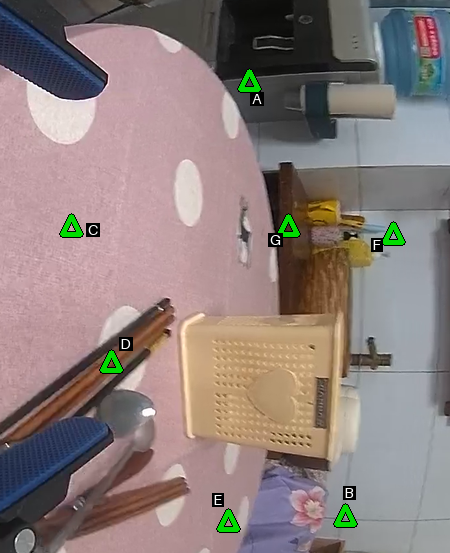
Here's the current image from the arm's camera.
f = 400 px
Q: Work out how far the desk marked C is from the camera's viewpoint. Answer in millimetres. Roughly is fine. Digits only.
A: 242
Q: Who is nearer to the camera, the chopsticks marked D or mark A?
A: chopsticks marked D
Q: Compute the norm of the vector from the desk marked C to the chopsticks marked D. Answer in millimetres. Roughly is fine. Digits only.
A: 103
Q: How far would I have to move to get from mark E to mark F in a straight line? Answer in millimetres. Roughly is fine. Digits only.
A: 1165
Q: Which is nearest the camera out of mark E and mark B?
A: mark E
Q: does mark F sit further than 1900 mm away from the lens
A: no
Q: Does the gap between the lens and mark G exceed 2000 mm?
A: no
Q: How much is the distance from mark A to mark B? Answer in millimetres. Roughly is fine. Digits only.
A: 1517
